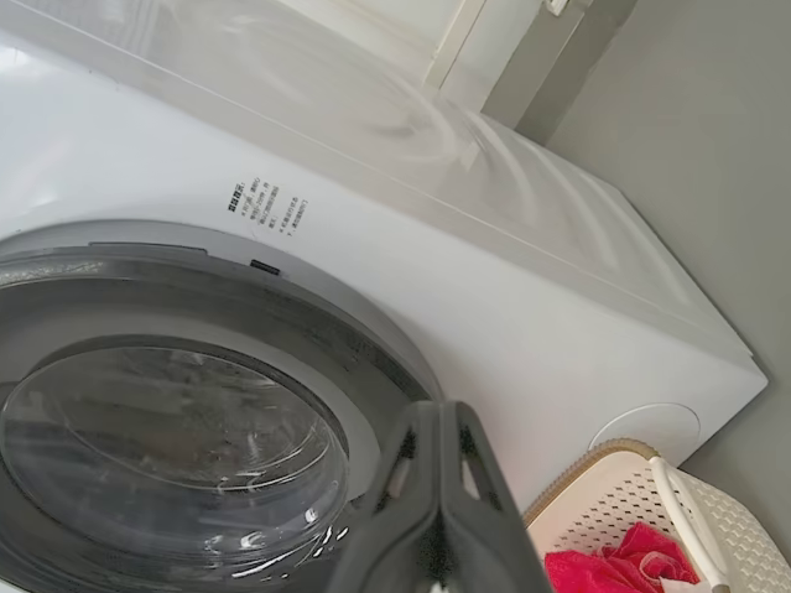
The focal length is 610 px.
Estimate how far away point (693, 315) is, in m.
0.539
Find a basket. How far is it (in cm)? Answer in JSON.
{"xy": [620, 487], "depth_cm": 53.7}
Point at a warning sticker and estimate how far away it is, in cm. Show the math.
Pixel: (274, 208)
Edge pixels: (234, 189), (301, 221)
Size in pixels = √((301 − 234)² + (221 − 189)²) = 74 px
Actual size ≈ 4.6 cm
Distance from the camera = focal length × actual size / size in pixels = 610 × 4.6 / 74 = 37.9 cm
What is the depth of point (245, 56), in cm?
48.5
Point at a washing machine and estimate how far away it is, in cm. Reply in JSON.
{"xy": [114, 239], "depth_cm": 37.4}
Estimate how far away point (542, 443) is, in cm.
53.9
